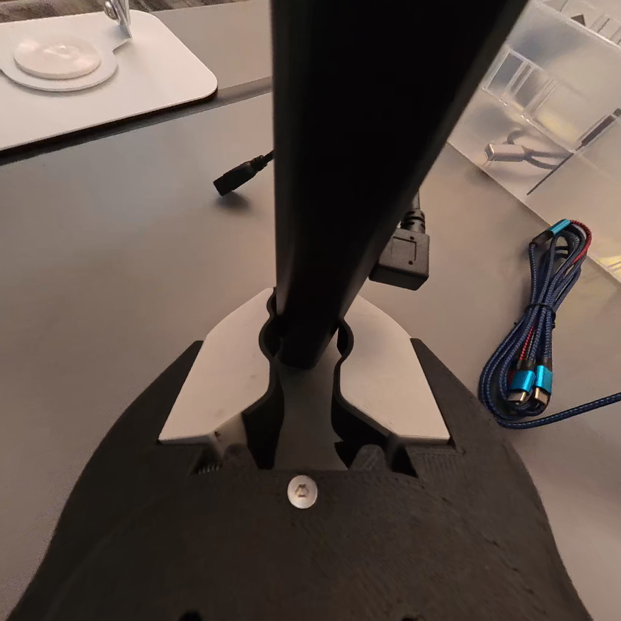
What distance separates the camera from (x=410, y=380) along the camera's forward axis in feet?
0.254

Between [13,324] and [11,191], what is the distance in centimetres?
10.2

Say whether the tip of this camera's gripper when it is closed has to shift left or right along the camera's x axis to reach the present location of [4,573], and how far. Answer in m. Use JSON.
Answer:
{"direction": "left", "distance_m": 0.124}

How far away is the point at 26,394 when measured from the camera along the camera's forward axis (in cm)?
13.2

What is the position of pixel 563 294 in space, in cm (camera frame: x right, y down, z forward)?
(19.4, -1.2, 20.0)

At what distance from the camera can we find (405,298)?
18.8 centimetres

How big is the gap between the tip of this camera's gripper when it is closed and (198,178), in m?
0.144

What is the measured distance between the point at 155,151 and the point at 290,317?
20.9 centimetres

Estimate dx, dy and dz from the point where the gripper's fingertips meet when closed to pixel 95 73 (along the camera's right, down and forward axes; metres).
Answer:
(-0.186, -0.195, 0.081)

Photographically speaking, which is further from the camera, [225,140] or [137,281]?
[225,140]

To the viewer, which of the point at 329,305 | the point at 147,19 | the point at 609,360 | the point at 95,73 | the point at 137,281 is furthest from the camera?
the point at 147,19

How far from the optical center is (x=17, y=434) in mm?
125

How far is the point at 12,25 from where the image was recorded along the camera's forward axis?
0.781 ft

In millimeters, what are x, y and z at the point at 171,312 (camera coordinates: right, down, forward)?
(-85, 1, 160)

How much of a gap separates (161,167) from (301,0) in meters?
0.222

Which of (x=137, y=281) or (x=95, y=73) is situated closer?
(x=137, y=281)

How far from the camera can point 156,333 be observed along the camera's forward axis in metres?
0.153

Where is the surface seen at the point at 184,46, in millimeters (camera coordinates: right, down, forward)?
(-130, -273, 269)

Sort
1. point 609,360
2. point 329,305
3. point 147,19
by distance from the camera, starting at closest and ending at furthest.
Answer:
point 329,305
point 609,360
point 147,19

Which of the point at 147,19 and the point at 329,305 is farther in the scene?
the point at 147,19

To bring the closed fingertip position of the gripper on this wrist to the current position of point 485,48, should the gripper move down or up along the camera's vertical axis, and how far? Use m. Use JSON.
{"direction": "up", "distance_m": 0.023}

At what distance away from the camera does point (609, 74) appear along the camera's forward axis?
167 mm

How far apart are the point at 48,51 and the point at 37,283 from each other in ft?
0.735

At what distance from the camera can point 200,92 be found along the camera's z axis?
24.2 cm

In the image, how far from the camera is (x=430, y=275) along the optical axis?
199 millimetres

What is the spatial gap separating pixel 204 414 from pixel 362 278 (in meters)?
0.056
